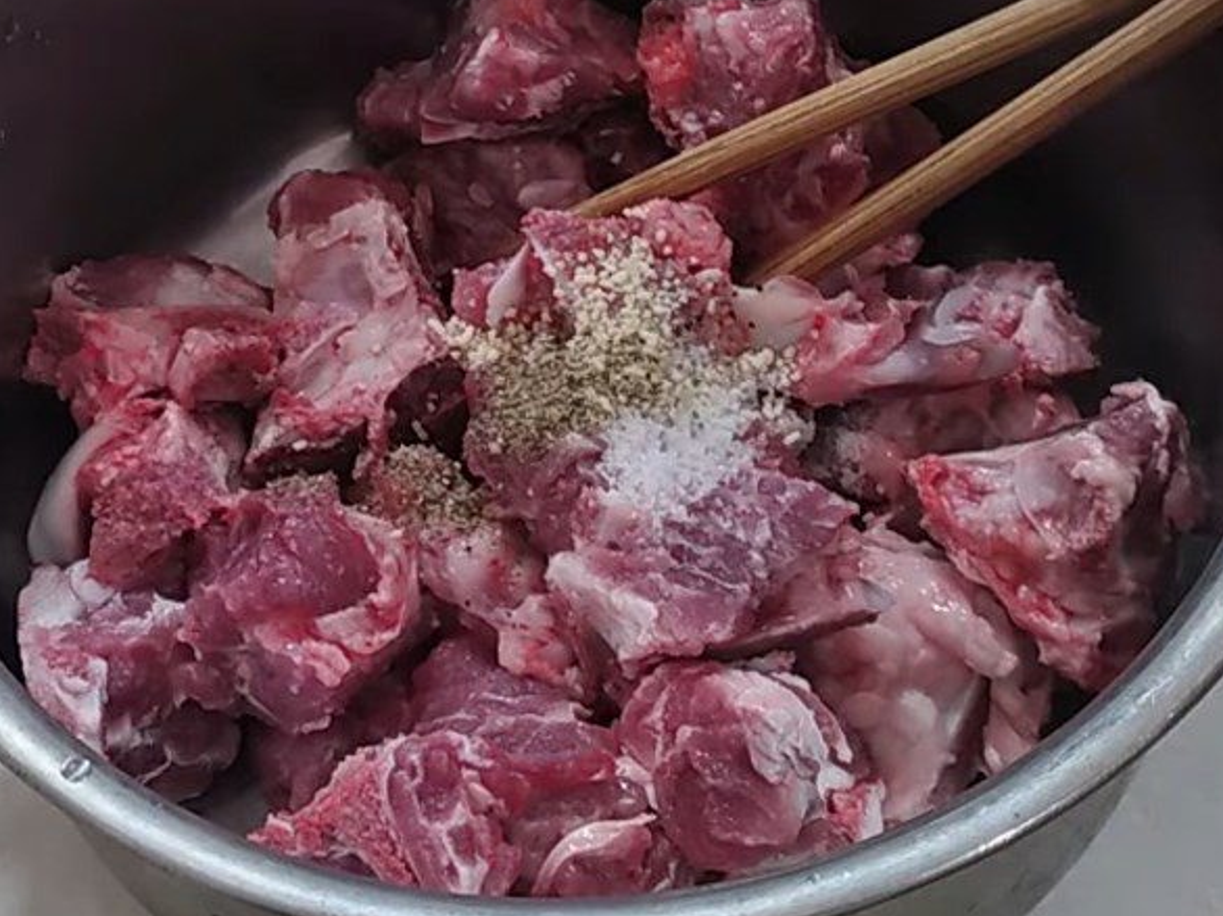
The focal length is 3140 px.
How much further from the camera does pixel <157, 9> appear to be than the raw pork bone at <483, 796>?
87 mm

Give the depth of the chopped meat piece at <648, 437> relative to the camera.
522 mm

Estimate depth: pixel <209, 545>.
533 mm

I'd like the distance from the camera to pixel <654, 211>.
543 mm

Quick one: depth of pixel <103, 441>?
545 mm

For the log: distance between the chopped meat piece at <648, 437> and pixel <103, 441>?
96 mm

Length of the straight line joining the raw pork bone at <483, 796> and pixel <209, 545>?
74 mm

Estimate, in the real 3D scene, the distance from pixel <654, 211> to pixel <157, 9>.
102 mm

